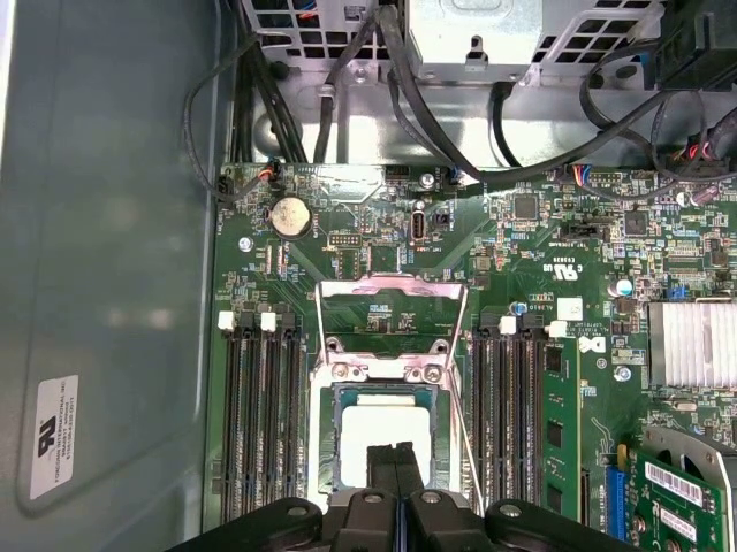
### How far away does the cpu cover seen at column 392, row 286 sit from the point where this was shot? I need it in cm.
23.3 cm.

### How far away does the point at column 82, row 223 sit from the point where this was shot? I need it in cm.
13.2 cm.

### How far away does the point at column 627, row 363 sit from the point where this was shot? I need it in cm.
23.2 cm.

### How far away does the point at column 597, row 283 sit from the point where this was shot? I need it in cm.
23.6 cm.

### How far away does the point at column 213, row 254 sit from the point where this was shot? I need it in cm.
24.1 cm.

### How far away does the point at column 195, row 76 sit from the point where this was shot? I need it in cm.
21.4 cm.

